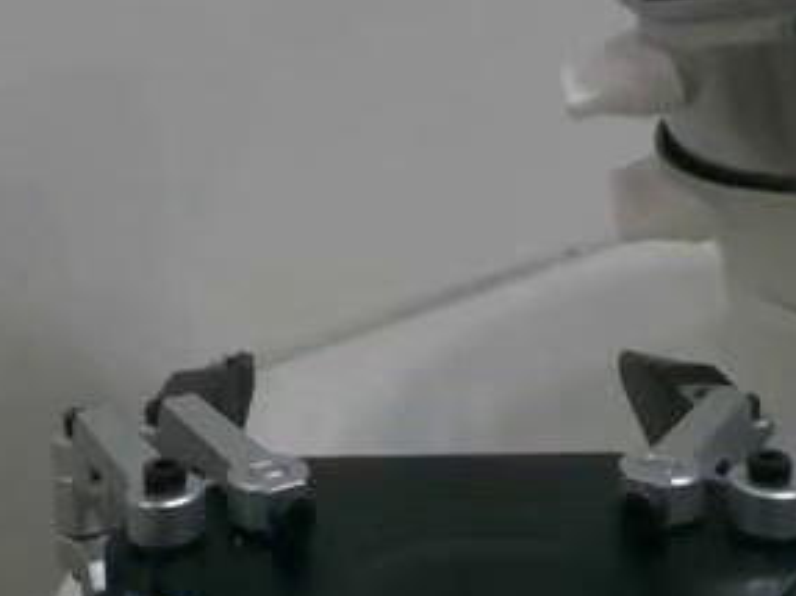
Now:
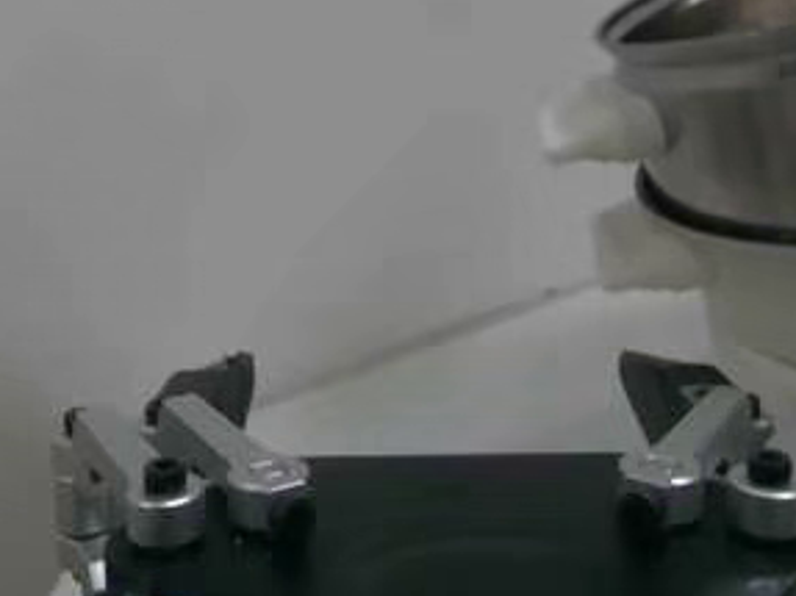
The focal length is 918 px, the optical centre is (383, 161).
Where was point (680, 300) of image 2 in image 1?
[697, 251]
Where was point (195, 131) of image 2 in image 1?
[224, 91]
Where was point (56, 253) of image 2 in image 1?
[90, 210]
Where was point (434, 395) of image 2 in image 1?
[456, 348]
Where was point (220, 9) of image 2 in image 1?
out of view
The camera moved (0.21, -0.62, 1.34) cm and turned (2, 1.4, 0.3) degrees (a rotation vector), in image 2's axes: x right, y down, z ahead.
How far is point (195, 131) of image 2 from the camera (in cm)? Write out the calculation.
Match in image 1: (224, 91)
Lens distortion: small
Without the rotation = (224, 91) rotated by (-2, -1.4, -0.3) degrees = (201, 124)
Disparity in y = 124 - 131 = -7 px, too small to triangulate
Depth ≈ 69.2 cm
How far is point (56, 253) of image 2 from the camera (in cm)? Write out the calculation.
Match in image 1: (90, 210)
Lens distortion: small
Without the rotation = (90, 210) rotated by (-2, -1.4, -0.3) degrees = (65, 244)
Disparity in x = 65 - 56 = 9 px, too small to triangulate
Depth ≈ 71.4 cm
